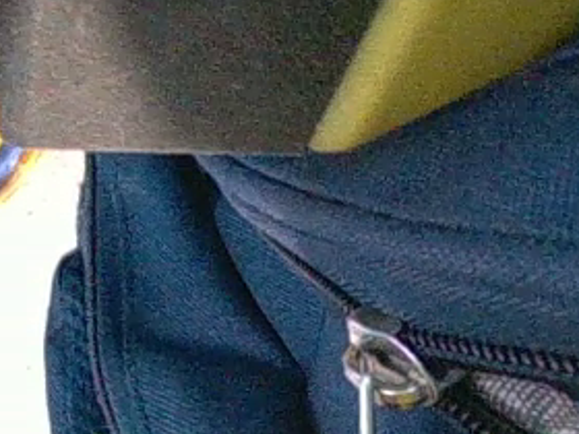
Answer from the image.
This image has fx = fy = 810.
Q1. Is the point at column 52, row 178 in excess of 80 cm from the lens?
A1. No

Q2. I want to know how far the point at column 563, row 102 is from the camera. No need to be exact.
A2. ~0.08 m

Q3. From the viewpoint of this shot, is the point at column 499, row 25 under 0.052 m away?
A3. No

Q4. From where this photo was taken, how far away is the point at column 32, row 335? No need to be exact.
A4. ~0.31 m

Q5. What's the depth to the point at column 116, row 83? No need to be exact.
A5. ~0.08 m

